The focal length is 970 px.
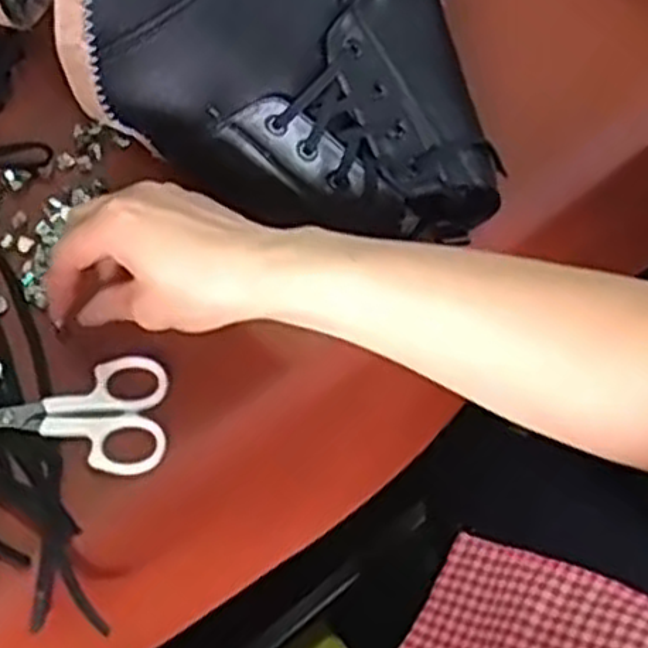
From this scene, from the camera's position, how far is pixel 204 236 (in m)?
0.439

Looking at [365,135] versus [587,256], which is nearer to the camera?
[365,135]

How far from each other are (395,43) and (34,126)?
23.2 centimetres

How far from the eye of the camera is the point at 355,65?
490 mm

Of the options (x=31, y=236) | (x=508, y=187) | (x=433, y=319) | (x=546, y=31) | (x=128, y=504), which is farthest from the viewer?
(x=508, y=187)

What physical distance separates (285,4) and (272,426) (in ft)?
0.727

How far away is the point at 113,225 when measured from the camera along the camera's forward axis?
444 mm

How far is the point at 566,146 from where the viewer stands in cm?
70.7

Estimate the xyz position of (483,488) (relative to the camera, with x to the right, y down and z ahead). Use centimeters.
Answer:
(13.1, 13.6, 81.7)

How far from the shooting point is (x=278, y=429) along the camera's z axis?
0.519 metres

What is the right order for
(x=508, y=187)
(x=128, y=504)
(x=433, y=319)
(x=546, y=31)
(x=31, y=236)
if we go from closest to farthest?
(x=433, y=319) → (x=128, y=504) → (x=31, y=236) → (x=546, y=31) → (x=508, y=187)

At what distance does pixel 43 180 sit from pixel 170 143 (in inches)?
4.16

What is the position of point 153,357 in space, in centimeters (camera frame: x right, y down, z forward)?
(-9.0, 1.7, 50.7)

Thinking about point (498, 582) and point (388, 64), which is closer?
point (388, 64)

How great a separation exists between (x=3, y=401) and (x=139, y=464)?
0.083 m

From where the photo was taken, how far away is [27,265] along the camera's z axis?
1.759 ft

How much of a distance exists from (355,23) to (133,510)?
0.274 meters

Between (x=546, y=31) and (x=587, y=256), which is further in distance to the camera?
(x=587, y=256)

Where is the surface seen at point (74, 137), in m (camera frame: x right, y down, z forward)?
(-0.153, -0.114, 0.579)

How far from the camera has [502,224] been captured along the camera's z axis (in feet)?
2.465

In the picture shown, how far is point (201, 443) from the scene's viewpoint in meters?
0.505

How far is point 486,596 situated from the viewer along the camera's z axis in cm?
67.7

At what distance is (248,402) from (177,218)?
116mm
